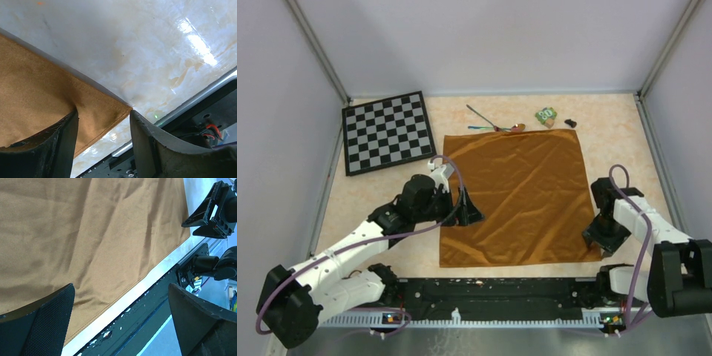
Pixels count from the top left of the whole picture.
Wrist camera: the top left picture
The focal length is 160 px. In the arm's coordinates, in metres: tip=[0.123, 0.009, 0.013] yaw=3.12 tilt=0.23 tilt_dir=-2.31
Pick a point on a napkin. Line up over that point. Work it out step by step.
Napkin: at (7, 82)
Where the gripper would land: (103, 107)
Gap right in the picture ~ -0.071 m
Gap up in the picture ~ 0.040 m
Picture right, in the arm's axes = (cos(yaw), sin(yaw)) = (cos(3.12), sin(3.12)) = (-1.000, 0.022)
Picture up, in the arm's axes = (-sin(yaw), cos(yaw)) = (-0.022, -1.000)
Move = gap right * picture right + gap up * picture up = -0.071 * (-1.000, 0.022) + 0.040 * (-0.022, -1.000) = (0.070, -0.042) m
Goal = tip + move = (0.123, 0.009) + (0.070, -0.042) = (0.193, -0.033) m
Length of the move = sqrt(0.070**2 + (-0.042)**2) = 0.082 m
Lined up before moving (within 0.02 m)? 0.082 >= 0.02, so no
